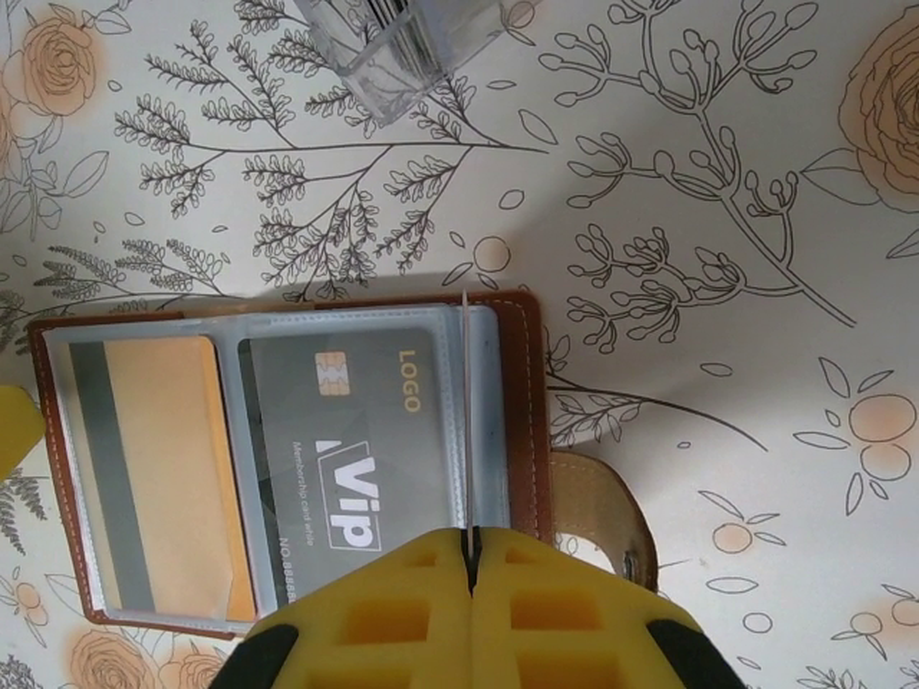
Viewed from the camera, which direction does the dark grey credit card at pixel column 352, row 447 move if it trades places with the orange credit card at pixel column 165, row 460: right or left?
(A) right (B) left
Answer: B
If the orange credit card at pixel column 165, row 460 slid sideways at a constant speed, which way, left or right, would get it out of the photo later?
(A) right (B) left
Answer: A
